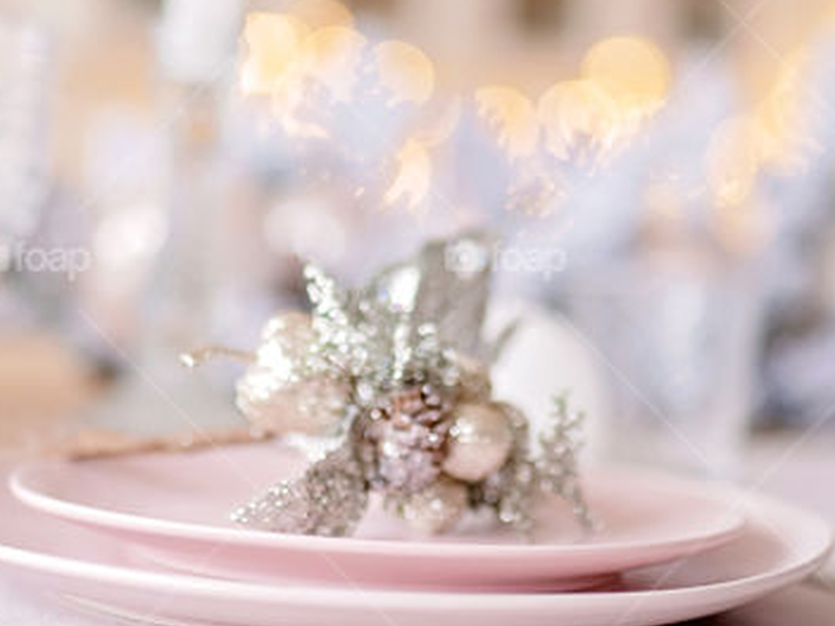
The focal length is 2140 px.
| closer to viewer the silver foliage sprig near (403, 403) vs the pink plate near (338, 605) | the pink plate |
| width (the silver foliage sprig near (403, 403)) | 10.0 centimeters |
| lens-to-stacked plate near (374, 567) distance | 55.9 centimeters |
